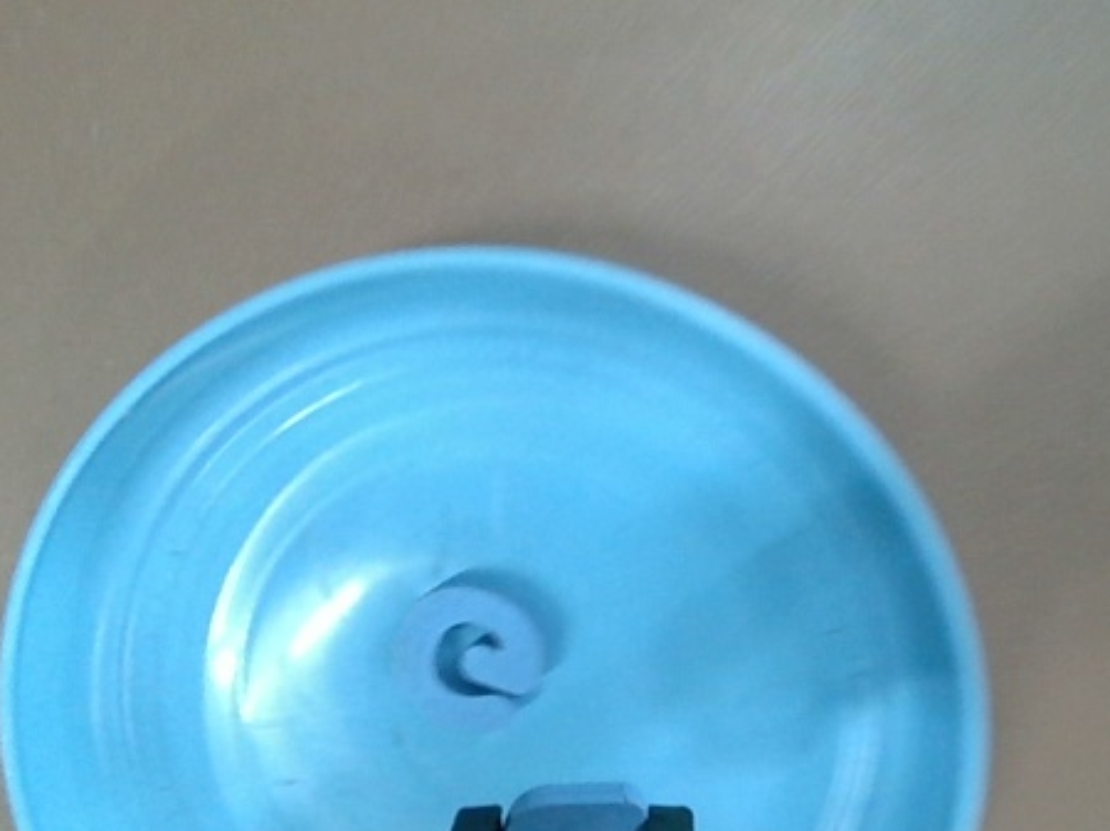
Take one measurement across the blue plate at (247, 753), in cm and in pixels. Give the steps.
Actual size ≈ 19.1 cm
Edge pixels: (6, 631), (959, 584)
Size in pixels = √((959 − 6)² + (631 − 584)²) = 954 px
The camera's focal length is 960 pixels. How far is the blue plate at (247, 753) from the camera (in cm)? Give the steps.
Distance from the camera = focal length × actual size ÷ size in pixels = 960 × 19.1 ÷ 954 = 19.2 cm
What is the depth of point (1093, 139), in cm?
19.2
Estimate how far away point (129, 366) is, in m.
0.205
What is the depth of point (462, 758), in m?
0.207
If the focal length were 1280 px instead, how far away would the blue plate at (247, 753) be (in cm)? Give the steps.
Distance from the camera = focal length × actual size ÷ size in pixels = 1280 × 19.1 ÷ 954 = 25.6 cm
